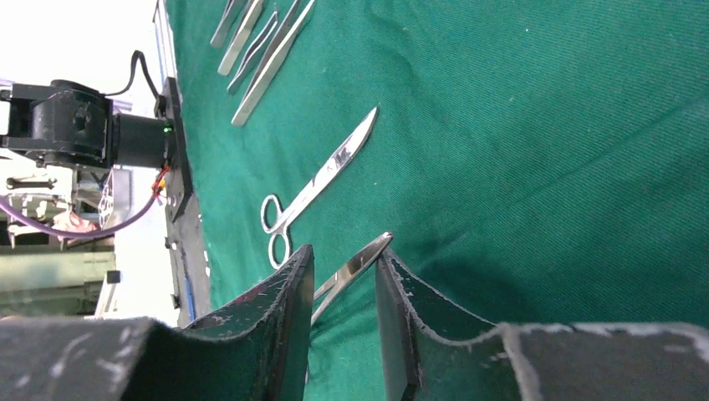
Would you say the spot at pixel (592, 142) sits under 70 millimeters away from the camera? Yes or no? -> no
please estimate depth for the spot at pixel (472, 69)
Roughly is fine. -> 133 millimeters
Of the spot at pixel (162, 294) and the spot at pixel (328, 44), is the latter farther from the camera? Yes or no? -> no
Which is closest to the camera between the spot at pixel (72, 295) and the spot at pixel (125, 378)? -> the spot at pixel (125, 378)
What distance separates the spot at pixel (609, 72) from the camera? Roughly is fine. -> 100 millimeters
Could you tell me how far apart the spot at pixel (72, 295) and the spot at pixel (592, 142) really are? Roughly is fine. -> 5256 millimeters
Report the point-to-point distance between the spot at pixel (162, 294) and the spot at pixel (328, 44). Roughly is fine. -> 422 millimeters
